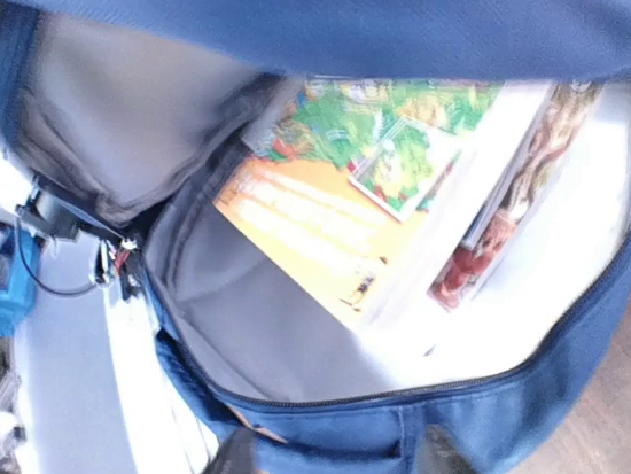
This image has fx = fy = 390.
Between the point at (321, 158) and the point at (137, 473), the more distant from the lens is the point at (137, 473).
Taking depth into account, the point at (329, 443) and the point at (428, 138) are 5.5in apart.
The camera's distance to the point at (532, 138) comes out to 7.4in.
The straight-line distance between the point at (532, 138) and the point at (137, 473) is 17.9in.
